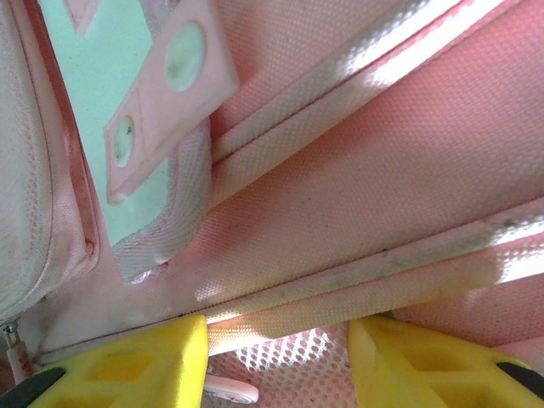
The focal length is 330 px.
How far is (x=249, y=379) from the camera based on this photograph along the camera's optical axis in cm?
10.6

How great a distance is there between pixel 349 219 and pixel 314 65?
3.2 centimetres

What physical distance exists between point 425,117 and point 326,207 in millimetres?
27

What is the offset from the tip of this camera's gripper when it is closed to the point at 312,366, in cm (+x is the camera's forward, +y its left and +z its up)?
(0.1, -1.0, -1.1)

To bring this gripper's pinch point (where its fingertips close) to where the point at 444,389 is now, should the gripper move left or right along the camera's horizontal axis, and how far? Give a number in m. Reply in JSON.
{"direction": "right", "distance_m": 0.029}

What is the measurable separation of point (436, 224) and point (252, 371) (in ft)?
0.243

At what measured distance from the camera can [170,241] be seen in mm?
81

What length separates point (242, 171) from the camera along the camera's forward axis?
75 mm

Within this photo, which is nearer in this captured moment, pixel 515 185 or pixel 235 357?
pixel 515 185

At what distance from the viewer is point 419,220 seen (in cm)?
6.5

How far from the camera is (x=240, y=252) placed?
86 mm

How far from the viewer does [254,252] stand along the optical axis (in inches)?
3.30

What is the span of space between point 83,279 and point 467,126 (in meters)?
0.139

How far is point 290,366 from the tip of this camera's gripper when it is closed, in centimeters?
1.4

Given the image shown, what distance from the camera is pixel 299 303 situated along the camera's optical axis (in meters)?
0.080

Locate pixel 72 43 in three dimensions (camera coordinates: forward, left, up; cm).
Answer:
(9.4, 5.8, 4.6)

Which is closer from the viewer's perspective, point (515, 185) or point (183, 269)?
point (515, 185)

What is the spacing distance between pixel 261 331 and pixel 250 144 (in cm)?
5.0

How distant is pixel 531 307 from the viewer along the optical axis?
65mm

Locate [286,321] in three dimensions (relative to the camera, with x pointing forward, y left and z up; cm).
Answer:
(8.4, -0.3, -3.0)

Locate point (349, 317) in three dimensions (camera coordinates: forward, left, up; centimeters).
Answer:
(7.5, -1.7, -2.6)

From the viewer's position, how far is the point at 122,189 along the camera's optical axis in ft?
0.281

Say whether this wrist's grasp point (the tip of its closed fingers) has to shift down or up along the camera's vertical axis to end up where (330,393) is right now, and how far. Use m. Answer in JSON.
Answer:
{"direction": "down", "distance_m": 0.019}

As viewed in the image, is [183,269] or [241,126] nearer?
[241,126]

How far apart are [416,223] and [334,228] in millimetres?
17
